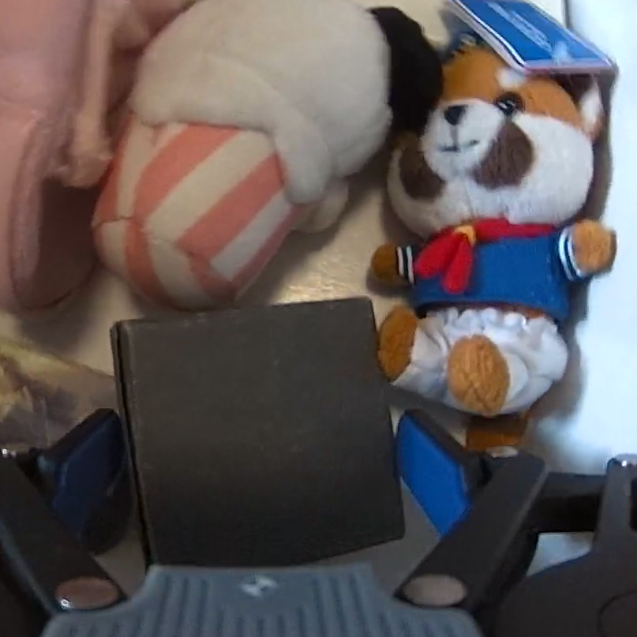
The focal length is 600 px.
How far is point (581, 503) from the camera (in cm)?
7.9
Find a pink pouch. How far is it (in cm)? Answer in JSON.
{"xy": [28, 106], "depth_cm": 13.6}
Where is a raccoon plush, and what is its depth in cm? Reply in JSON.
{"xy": [493, 225], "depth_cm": 16.1}
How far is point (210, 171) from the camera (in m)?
0.15
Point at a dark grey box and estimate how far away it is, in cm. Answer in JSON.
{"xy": [256, 422], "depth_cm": 13.2}
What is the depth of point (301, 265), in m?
0.21
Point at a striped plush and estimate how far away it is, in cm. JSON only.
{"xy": [225, 146], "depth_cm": 15.0}
